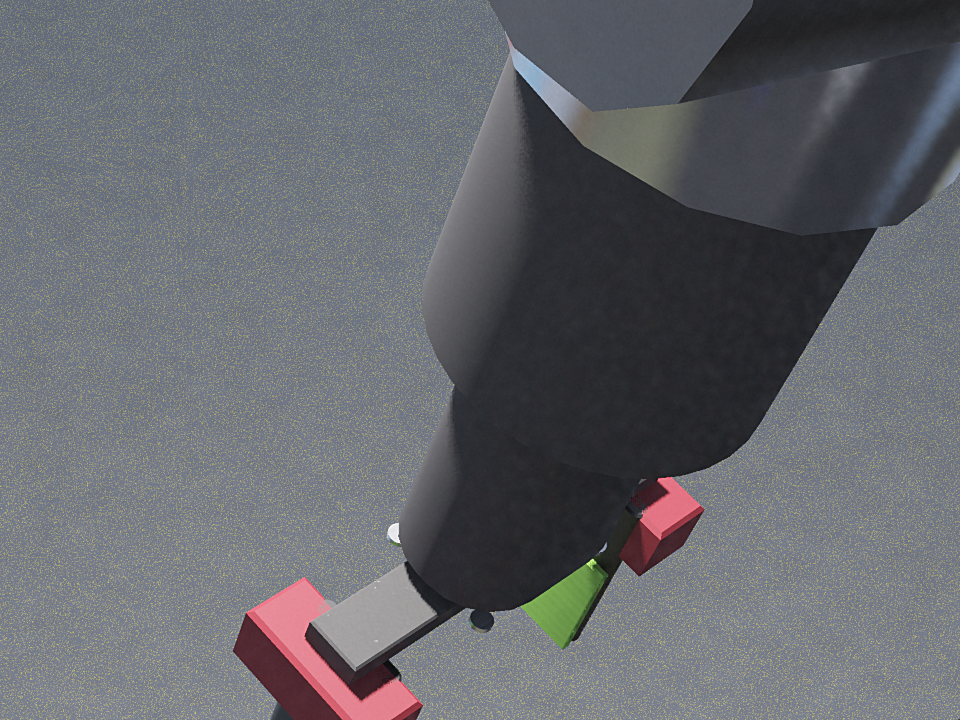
### Is the spot at (14, 161) farther from the camera than the spot at (128, 591), or is it the other way around?
The spot at (14, 161)

### Which one's further back, the spot at (310, 78) or the spot at (799, 337)?
The spot at (310, 78)

### Give the depth of the spot at (185, 640) relative to the camera. Roughly is fine.
2.2 m

### The spot at (667, 108) or the spot at (911, 550), farther from camera?
The spot at (911, 550)

### What is the true 3D distance from the spot at (799, 337) to the spot at (14, 161)? Roughly is fine.
3.0 m

